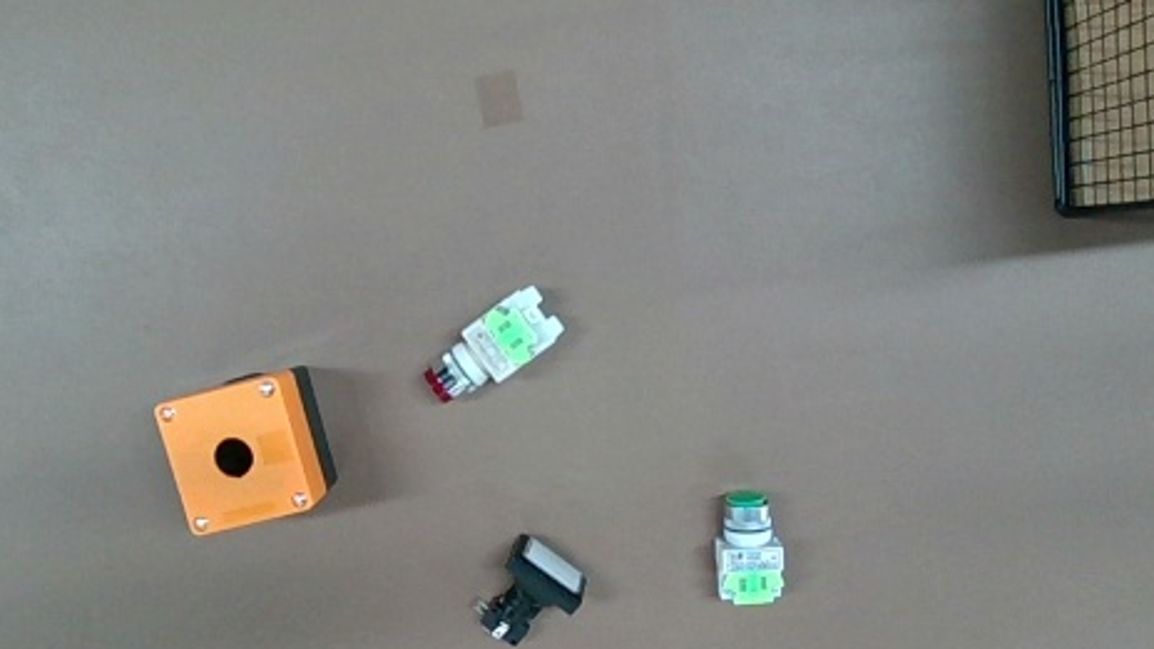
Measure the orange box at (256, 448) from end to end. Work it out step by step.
Physical span ≈ 8.4 cm
Edge pixels: (172, 472), (321, 431)
Span in pixels = √((321 - 172)² + (472 - 431)²) = 155 px
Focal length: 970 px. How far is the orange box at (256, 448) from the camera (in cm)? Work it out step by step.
Distance = focal length · physical span / span in pixels = 970 · 8.4 / 155 = 52.6 cm
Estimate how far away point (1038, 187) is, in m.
0.563
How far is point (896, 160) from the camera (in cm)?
56.2
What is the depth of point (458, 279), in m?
0.575
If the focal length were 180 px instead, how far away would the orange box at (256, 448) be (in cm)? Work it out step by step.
Distance = focal length · physical span / span in pixels = 180 · 8.4 / 155 = 9.8 cm
